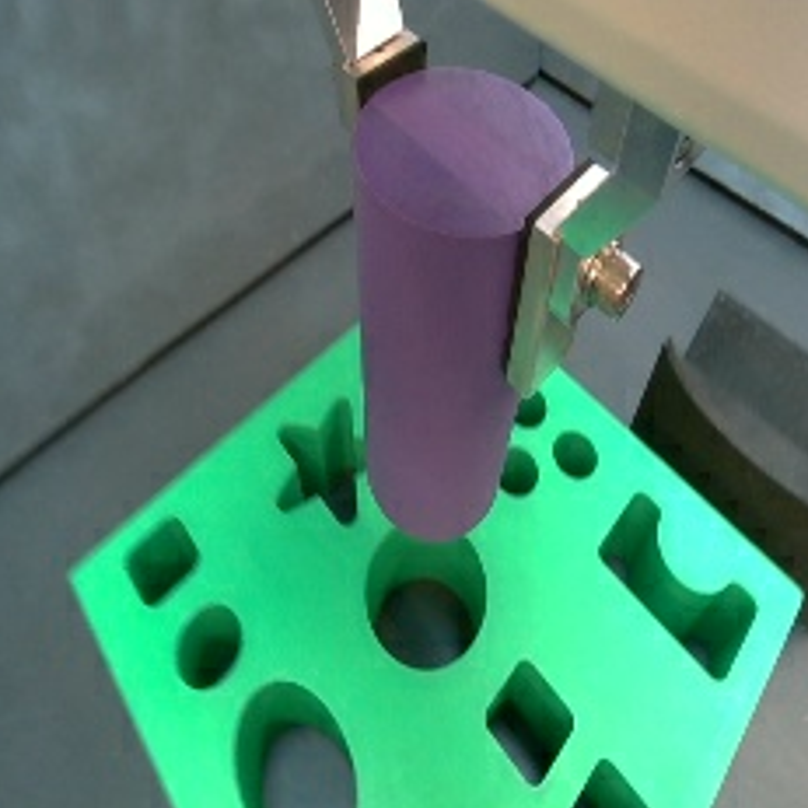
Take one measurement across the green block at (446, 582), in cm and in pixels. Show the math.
True size ~ 31.8 cm
Edges: (71, 582), (792, 582)
Size in pixels = 792 - 71 = 721 px
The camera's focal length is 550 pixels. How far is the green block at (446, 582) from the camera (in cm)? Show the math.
Depth = focal length * true size / size in pixels = 550 * 31.8 / 721 = 24.3 cm
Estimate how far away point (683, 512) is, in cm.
25.9
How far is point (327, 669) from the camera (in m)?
0.22
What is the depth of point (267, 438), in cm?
27.5
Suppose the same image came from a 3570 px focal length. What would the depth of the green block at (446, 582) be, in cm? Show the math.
Depth = focal length * true size / size in pixels = 3570 * 31.8 / 721 = 157.5 cm
